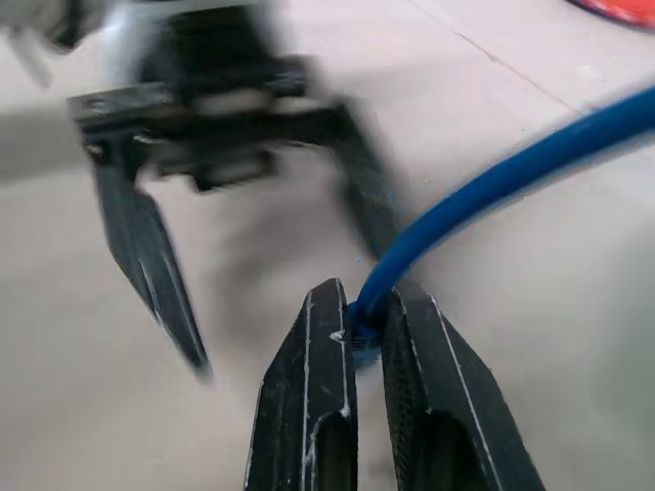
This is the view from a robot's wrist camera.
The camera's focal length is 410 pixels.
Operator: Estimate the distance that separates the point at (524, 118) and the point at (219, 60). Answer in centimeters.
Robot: Roughly 20.7 cm.
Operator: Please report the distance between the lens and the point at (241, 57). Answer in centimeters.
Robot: Roughly 12.3 cm.
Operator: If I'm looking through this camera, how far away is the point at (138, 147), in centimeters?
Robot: Roughly 12.7 cm.
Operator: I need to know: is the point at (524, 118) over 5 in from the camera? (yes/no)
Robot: Yes.
